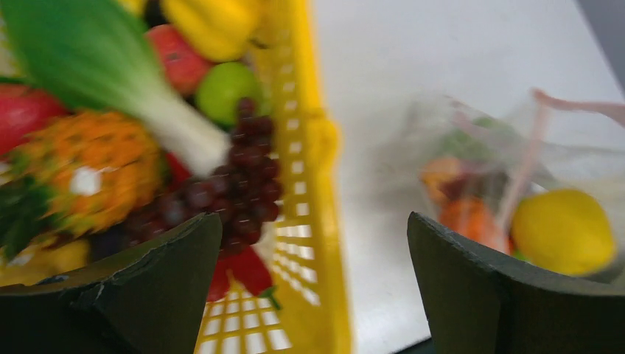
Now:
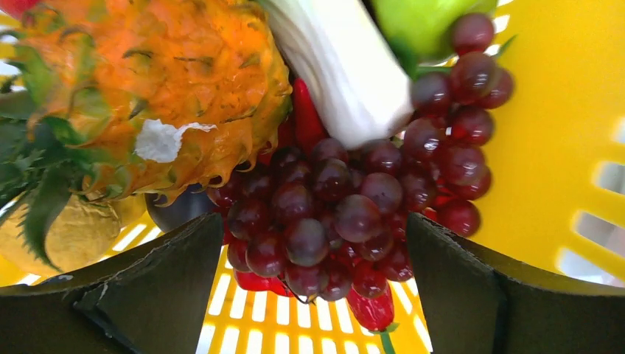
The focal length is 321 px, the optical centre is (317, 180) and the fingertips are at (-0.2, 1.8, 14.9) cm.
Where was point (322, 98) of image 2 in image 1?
[183, 156]
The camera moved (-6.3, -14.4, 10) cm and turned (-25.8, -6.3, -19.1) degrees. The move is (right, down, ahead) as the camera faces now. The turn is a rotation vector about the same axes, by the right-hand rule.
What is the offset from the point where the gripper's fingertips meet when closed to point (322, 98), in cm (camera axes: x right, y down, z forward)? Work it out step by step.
Match in image 1: (183, 156)
Lens distortion: small
Without the rotation = (183, 156) rotated by (25.8, 6.3, 19.1) degrees = (246, -45)
Parallax in y = -45 − 98 = -143 px
Pixels from centre = -45 − 180 = -225 px
Depth = (focal length × move down − pixels from centre × move ahead) ÷ parallax = (321 × (-14.4) − (-225) × 10) ÷ (-143) = (-4622.4 − (-2250)) ÷ (-143) = -2372.4 ÷ (-143) = 16.6 cm
Right of the camera = (x − centre x) × depth ÷ focal length = (322 − 317) × 16.6 ÷ 321 = 0.3 cm
Down from the camera = (y − centre y) × depth ÷ focal length = (98 − 180) × 16.6 ÷ 321 = -4.2 cm
From the fingertips = (right, down, depth) − fingertips = (0.3, -4.2, 16.6) − (-0.2, 1.8, 14.9) = (0.5, -6.0, 1.7) cm
Would the fingertips close on that exact spot? no
